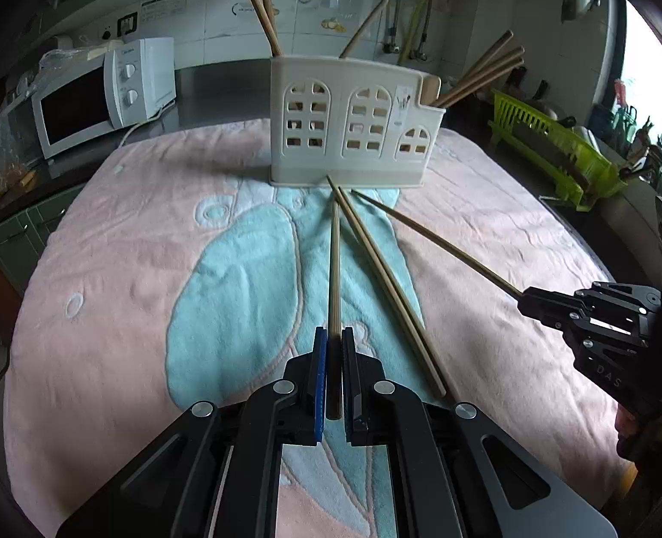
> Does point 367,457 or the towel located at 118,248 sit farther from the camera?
The towel located at 118,248 is the more distant one.
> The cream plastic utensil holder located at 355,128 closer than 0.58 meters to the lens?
Yep
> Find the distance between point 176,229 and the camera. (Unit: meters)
Point 176,229 sits about 0.217 meters away.
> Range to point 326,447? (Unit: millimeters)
Around 122 millimeters.
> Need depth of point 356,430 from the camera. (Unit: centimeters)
Estimated at 6.4 centimeters.
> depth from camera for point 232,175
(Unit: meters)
Maybe 0.290 meters.
